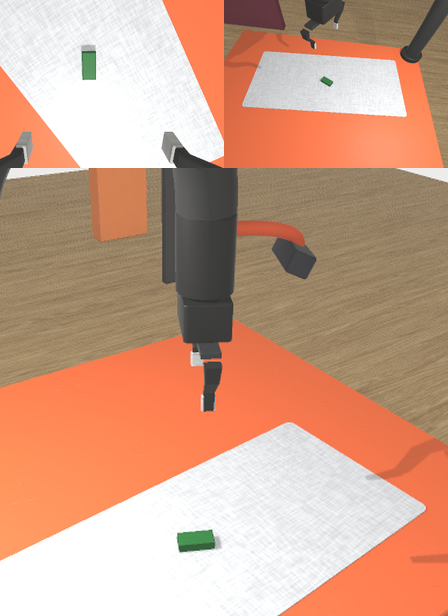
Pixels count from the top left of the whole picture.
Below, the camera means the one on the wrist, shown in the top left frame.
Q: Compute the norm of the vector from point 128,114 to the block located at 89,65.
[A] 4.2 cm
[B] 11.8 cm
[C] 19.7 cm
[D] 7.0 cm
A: B
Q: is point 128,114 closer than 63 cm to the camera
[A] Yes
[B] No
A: A
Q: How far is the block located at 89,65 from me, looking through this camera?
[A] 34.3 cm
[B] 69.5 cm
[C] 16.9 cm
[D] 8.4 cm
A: A
